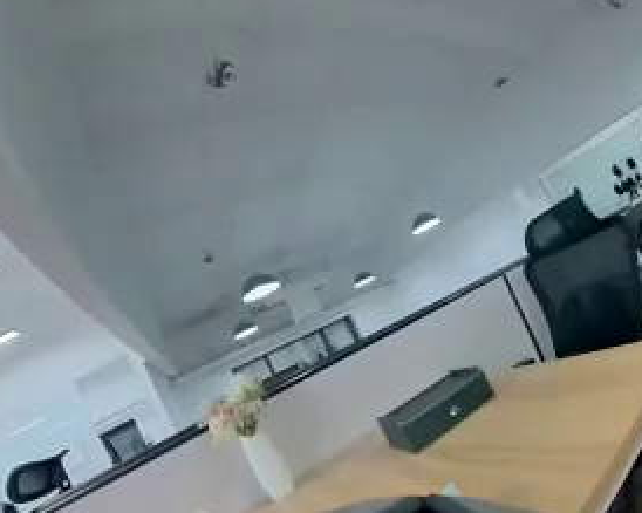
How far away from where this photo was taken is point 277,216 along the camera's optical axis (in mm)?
5366

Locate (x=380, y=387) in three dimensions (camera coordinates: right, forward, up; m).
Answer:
(0.173, 1.033, -0.405)

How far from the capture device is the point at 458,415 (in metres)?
0.646

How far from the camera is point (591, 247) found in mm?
1060

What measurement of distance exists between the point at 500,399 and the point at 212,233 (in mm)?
4783

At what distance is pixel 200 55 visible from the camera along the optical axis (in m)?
2.742

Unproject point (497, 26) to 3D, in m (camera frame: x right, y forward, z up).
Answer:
(1.787, 3.392, 2.684)

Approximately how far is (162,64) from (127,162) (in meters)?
1.070

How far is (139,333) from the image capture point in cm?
380.9

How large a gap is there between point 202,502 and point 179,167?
3.546 m

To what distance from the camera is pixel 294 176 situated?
15.631 ft

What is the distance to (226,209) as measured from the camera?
15.497 feet

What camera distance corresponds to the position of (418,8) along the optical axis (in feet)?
9.706

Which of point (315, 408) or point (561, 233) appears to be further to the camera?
point (561, 233)

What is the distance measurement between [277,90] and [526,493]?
12.151 ft

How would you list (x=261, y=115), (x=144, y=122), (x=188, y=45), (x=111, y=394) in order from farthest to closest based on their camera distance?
(x=111, y=394) > (x=261, y=115) > (x=144, y=122) > (x=188, y=45)

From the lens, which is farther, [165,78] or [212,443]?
[165,78]

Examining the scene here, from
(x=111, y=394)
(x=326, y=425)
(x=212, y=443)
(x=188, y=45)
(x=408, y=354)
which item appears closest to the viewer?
(x=212, y=443)

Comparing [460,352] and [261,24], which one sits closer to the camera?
[460,352]

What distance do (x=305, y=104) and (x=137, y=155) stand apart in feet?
5.600

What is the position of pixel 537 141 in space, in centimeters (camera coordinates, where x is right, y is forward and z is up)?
(347.7, 514.8, 208.0)

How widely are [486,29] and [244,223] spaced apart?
388.6 centimetres

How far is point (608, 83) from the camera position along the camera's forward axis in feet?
11.559
